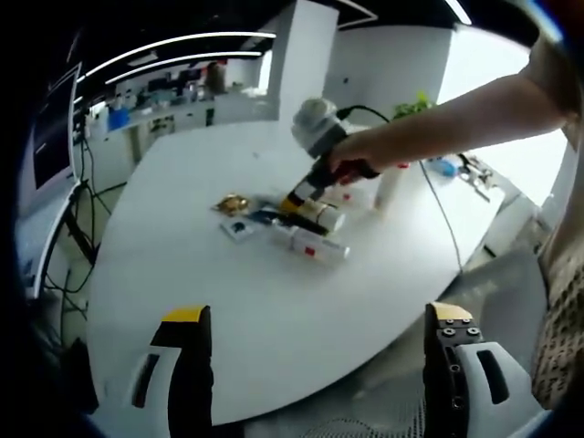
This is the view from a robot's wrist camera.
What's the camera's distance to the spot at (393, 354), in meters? Maybe 0.18 meters.
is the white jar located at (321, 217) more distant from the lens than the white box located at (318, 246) Yes.
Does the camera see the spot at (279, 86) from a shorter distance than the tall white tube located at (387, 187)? No.
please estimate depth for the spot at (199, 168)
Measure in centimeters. It's roughly 47 centimeters from the lens.
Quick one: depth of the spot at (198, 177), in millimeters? I'd say 431 millimeters.
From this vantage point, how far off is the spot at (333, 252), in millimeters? 270 millimeters or so.
